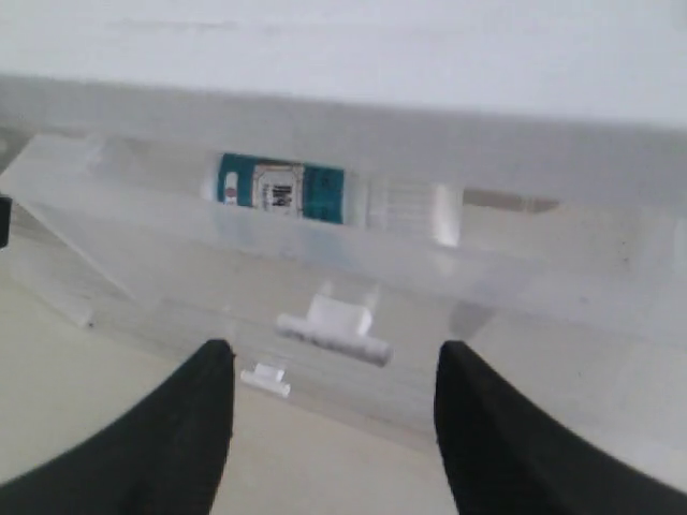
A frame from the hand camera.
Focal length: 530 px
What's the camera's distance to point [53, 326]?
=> 38.9 cm
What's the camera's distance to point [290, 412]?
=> 30.8 cm
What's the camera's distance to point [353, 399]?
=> 30.2 cm
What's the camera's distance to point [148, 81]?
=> 11.3 cm
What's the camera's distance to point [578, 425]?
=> 27.6 cm
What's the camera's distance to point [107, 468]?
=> 6.8 cm
